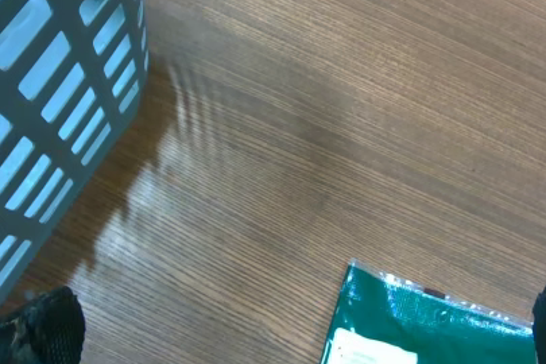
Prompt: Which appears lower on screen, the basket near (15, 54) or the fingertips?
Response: The fingertips.

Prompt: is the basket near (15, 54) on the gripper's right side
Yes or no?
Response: No.

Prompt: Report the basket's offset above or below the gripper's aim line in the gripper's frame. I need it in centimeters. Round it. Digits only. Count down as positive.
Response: -4

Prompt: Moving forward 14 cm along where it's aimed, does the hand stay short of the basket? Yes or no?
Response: No.

